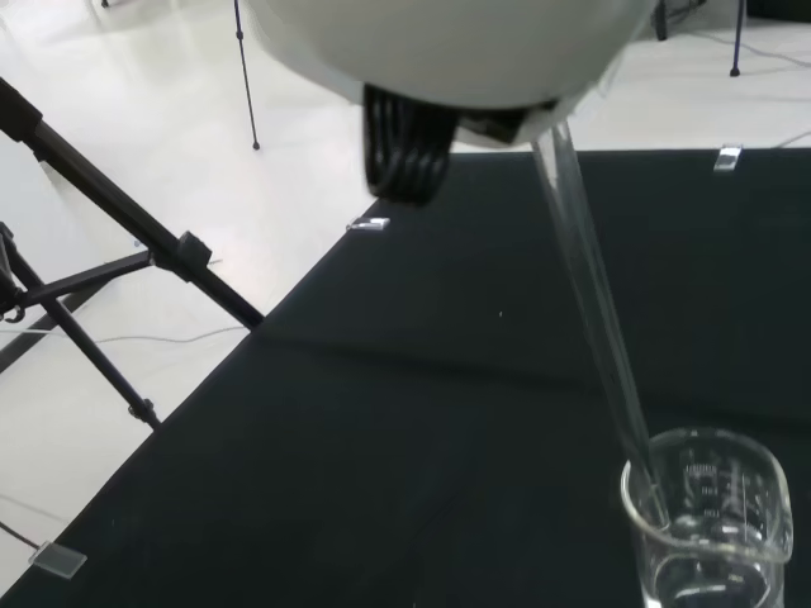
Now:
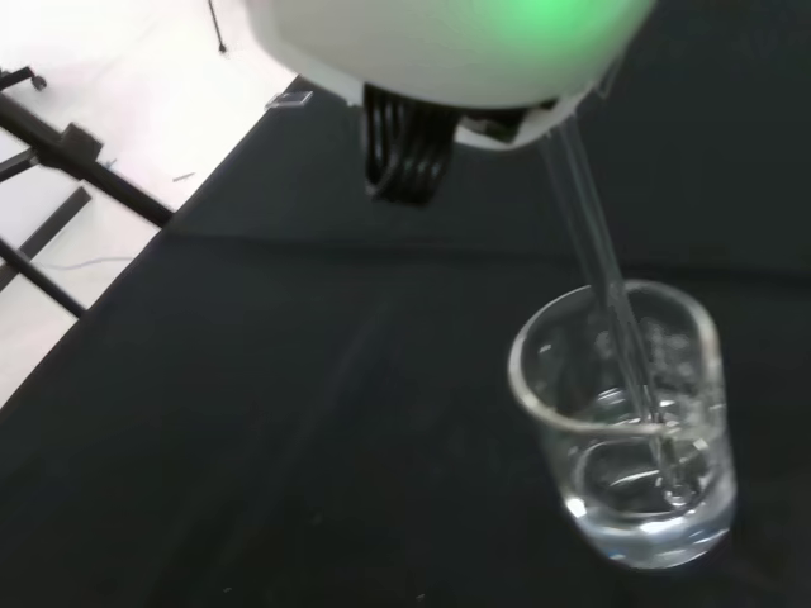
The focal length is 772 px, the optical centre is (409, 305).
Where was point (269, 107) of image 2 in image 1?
[349, 227]
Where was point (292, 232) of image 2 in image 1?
[377, 344]
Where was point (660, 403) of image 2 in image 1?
[723, 529]
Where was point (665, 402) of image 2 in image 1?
[728, 528]
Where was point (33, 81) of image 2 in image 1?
hidden
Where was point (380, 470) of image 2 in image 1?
[472, 566]
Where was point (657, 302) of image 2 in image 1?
[735, 446]
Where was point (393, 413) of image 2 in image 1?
[481, 516]
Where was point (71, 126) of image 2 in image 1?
[188, 233]
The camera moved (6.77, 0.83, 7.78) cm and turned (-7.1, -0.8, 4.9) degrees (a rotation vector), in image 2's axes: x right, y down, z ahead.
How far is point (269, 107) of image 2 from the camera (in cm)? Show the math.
In image 1: (349, 227)
Lens distortion: small
Corrected for the turn = (349, 227) rotated by (7.1, 0.8, -4.9) degrees = (348, 134)
Shift in x = 348 - 269 = 79 px
Pixels from centre = 348 - 409 = -61 px
Depth = (focal length * move right - pixels from centre * move ahead) / shift = (772 * 6.77 - (-61) * 7.78) / 79 = (5226.44 - (-474.58)) / 79 = 5701.02 / 79 = 72.2 cm
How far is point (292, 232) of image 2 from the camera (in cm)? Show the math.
In image 1: (377, 344)
Lens distortion: small
Corrected for the turn = (377, 344) rotated by (7.1, 0.8, -4.9) degrees = (387, 250)
Shift in x = 387 - 292 = 95 px
Pixels from centre = 387 - 409 = -22 px
Depth = (focal length * move right - pixels from centre * move ahead) / shift = (772 * 6.77 - (-22) * 7.78) / 95 = (5226.44 - (-171.16)) / 95 = 5397.6 / 95 = 56.8 cm
